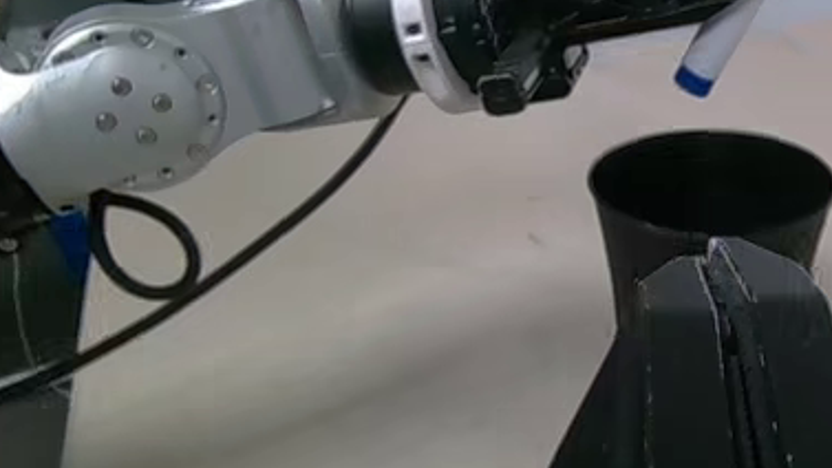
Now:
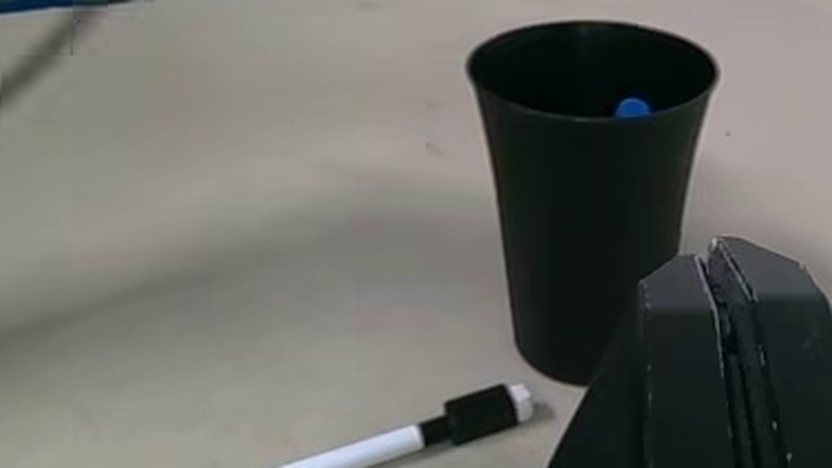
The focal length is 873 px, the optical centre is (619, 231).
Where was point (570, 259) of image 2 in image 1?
hidden
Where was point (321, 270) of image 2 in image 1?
[437, 369]
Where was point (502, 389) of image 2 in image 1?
out of view
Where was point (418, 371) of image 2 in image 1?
out of view
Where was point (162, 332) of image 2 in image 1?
[289, 431]
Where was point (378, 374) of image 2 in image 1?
out of view
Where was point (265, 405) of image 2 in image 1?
out of view
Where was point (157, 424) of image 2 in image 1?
out of view
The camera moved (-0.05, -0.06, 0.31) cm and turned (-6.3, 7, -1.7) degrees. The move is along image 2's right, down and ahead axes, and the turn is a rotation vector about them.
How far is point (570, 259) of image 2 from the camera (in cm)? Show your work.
Same point in image 1: hidden, so can't triangulate
Depth by eye ≈ 28.0 cm
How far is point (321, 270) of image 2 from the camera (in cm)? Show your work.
Same point in image 1: (437, 369)
Lens distortion: small
With the camera's turn undone = (437, 369) rotated by (6.3, -7, 1.7) degrees = (322, 268)
Disparity in y = 268 − 270 = -2 px, too small to triangulate
Depth by eye ≈ 36.7 cm
